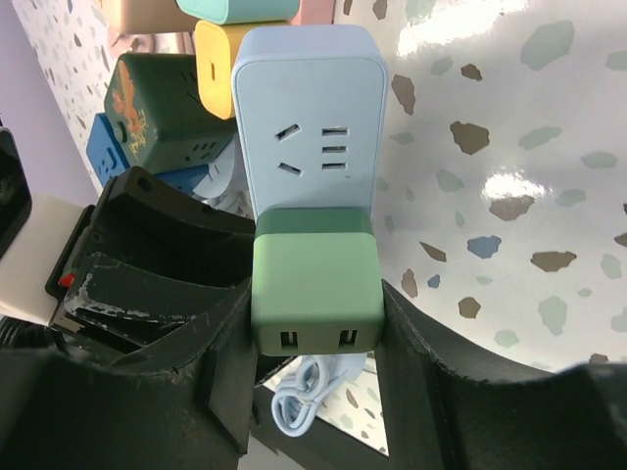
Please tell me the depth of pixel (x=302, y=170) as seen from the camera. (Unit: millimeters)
124 mm

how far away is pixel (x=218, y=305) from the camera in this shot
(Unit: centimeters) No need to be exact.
11 cm

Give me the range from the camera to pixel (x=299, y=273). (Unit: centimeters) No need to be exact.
12 cm

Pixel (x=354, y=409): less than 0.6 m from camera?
yes

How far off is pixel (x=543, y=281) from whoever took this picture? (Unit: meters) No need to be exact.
0.18 m

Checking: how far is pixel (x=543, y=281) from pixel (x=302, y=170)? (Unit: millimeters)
136 mm

